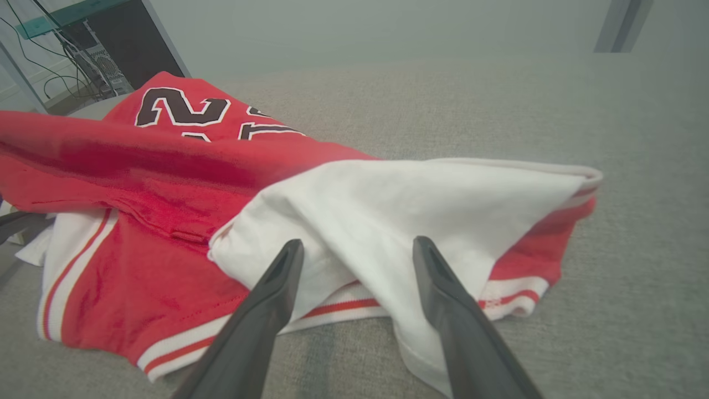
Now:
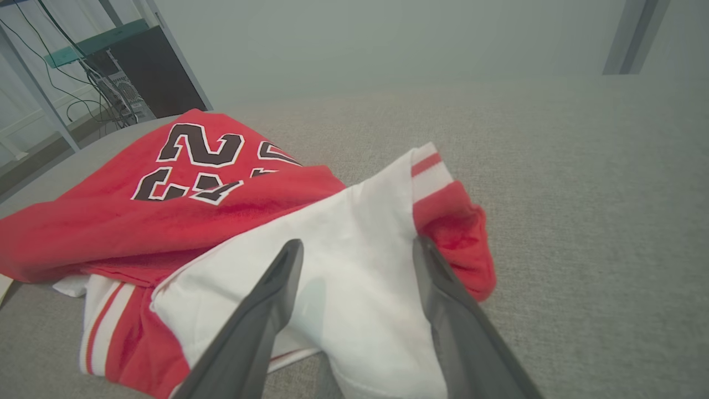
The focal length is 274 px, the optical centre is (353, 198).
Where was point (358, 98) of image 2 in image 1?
[340, 70]
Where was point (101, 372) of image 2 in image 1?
[58, 337]
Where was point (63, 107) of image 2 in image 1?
[40, 83]
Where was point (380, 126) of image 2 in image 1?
[360, 96]
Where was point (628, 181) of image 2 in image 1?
[605, 150]
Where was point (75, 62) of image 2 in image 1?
[50, 33]
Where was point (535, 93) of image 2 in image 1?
[520, 66]
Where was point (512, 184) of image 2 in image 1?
[489, 152]
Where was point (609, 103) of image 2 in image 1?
[593, 76]
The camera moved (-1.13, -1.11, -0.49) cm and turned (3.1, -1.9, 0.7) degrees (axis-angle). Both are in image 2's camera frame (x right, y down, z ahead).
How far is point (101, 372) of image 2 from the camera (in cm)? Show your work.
Match in image 1: (58, 337)
Lens distortion: too large to triangulate
Depth by eye ≈ 13.0 cm
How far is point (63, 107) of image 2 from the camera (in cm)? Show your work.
Match in image 1: (40, 83)
Lens distortion: too large to triangulate
Depth by eye ≈ 124.3 cm
